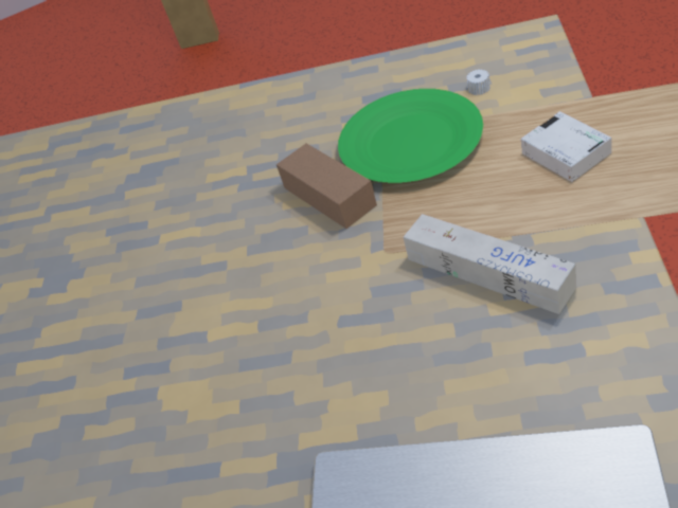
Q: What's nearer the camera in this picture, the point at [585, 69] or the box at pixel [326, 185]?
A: the box at pixel [326, 185]
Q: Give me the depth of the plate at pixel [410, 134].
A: about 46.2 inches
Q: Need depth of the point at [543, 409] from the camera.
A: about 32.9 inches
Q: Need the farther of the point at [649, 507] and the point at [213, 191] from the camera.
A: the point at [213, 191]
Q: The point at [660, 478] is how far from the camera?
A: about 29.4 inches
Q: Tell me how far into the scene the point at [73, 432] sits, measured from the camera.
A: about 37.4 inches
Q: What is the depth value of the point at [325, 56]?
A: about 104.4 inches
